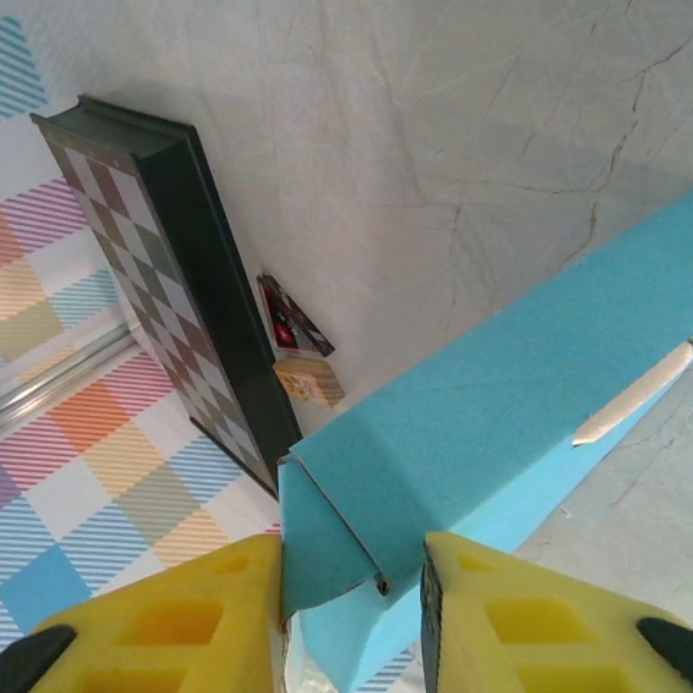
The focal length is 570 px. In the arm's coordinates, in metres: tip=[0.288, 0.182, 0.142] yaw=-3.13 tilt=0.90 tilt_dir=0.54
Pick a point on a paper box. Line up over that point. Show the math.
Paper box: at (474, 443)
Where the gripper would land: (395, 523)
Gap right in the picture ≈ 0.000 m
Gap up in the picture ≈ 0.002 m
Picture right, in the arm's axes = (cos(yaw), sin(yaw)) = (cos(-3.13), sin(-3.13)) = (-1.000, -0.012)
Picture up, in the arm's axes = (-sin(yaw), cos(yaw)) = (0.012, -1.000)
Move = gap right × picture right + gap up × picture up = 0.000 × (-1.000, -0.012) + 0.002 × (0.012, -1.000) = (0.000, -0.002) m
Goal = tip + move = (0.288, 0.182) + (0.000, -0.002) = (0.288, 0.180) m
Length of the move = √(0.000² + (-0.002)²) = 0.002 m
Lined up to begin with (within 0.02 m)? 0.002 < 0.02, so yes
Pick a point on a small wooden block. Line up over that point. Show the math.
Small wooden block: at (308, 378)
Where the gripper would land: (395, 523)
Gap right in the picture ≈ -0.171 m
Gap up in the picture ≈ -0.217 m (measured in the arm's xy plane; from this camera angle, the point appears above the landing spot)
Picture right, in the arm's axes = (cos(yaw), sin(yaw)) = (cos(-3.13), sin(-3.13)) = (-1.000, -0.012)
Picture up, in the arm's axes = (-sin(yaw), cos(yaw)) = (0.012, -1.000)
Move = gap right × picture right + gap up × picture up = -0.171 × (-1.000, -0.012) + (-0.217) × (0.012, -1.000) = (0.168, 0.219) m
Goal = tip + move = (0.288, 0.182) + (0.168, 0.219) = (0.456, 0.401) m
Length of the move = √(0.168² + 0.219²) = 0.276 m
Lined up to begin with (within 0.02 m)? 0.276 ≥ 0.02, so no
